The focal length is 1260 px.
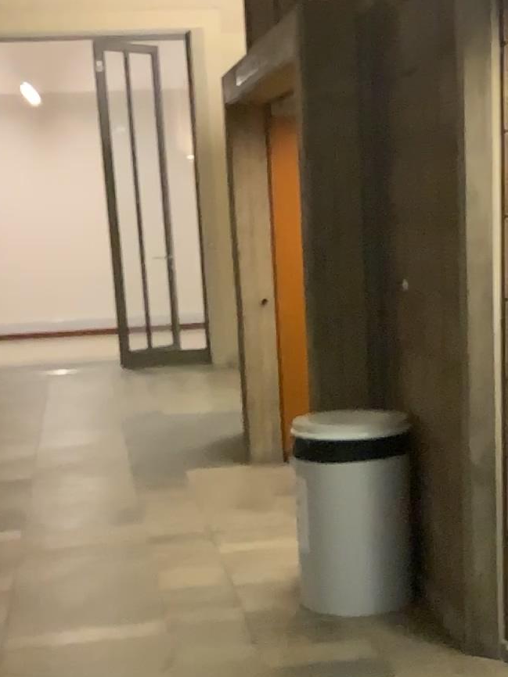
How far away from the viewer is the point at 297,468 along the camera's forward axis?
4.67 m

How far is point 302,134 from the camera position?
5.11 metres

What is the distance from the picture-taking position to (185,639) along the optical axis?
443 cm

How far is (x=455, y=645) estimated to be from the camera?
4.26 meters

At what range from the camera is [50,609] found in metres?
4.79

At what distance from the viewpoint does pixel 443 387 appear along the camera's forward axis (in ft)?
14.6

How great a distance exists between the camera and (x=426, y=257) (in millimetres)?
4635

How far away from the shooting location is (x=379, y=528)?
4611mm
